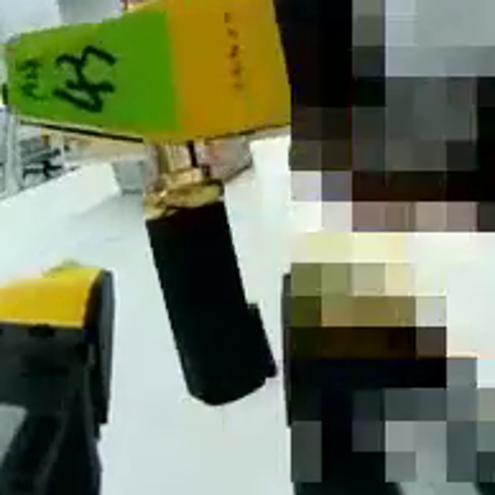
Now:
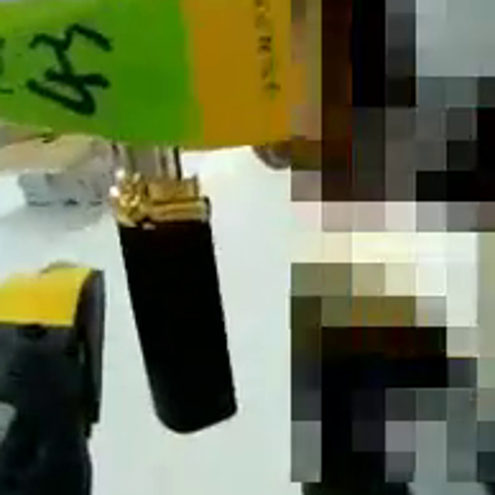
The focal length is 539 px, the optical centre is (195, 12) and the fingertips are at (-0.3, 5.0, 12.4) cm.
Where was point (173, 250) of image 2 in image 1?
[200, 241]
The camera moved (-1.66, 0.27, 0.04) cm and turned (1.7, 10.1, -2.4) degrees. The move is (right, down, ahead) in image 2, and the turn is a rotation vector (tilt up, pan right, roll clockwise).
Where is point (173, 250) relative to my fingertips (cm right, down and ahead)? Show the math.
Match in image 1: (200, 241)
Lens distortion: large, but it has little effect on this depth
Without the rotation = (200, 241) rotated by (-1.7, -10.1, 2.4) degrees = (93, 262)
Disparity in x = 93 − 173 = -80 px
Pixels from centre = 93 − 195 = -102 px
Depth = (focal length × move right − pixels from centre × move ahead) ÷ disparity = (539 × (-1.66) − (-102) × 0.04) ÷ (-80) = (-894.74 − (-4.08)) ÷ (-80) = -890.66 ÷ (-80) = 11.1 cm
Right of the camera ≈ -0.5 cm
Down from the camera ≈ 5.3 cm
Offset = (right, down, depth) − fingertips = (-0.5, 5.3, 11.1) − (-0.3, 5.0, 12.4) = (-0.2, 0.3, -1.3) cm
If I closed now, would that point be between the fingertips? yes
